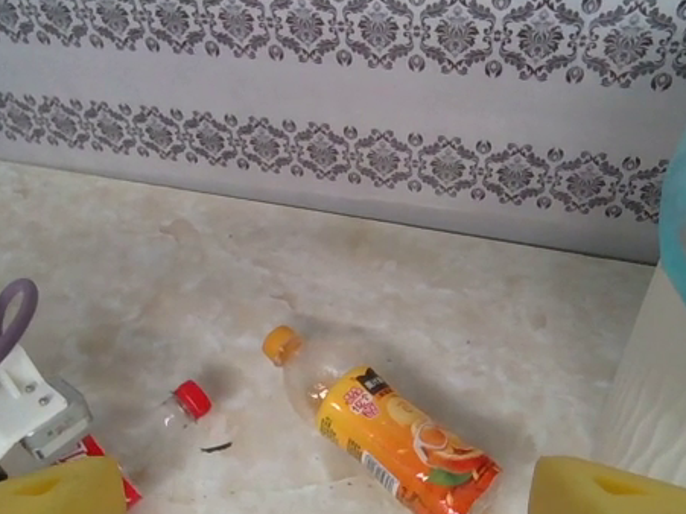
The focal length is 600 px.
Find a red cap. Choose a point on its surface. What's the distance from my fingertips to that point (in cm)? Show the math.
Where the fingertips would meet: at (328, 486), depth ≈ 9.3 cm
Red cap: at (190, 394), depth ≈ 46.3 cm
Ahead = object depth - fingertip depth = 46.3 - 9.3 = 37.0 cm
Right of the fingertips ≈ -10.4 cm
Down from the fingertips ≈ 6.9 cm
Total distance = √(ahead² + right² + down²) = √(37.0² + (-10.4)² + 6.9²) = 39.0 cm
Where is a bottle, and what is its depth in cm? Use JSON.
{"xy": [434, 473], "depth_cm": 38.4}
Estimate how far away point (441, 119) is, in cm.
50.8
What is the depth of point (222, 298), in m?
0.57
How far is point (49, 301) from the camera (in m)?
0.59
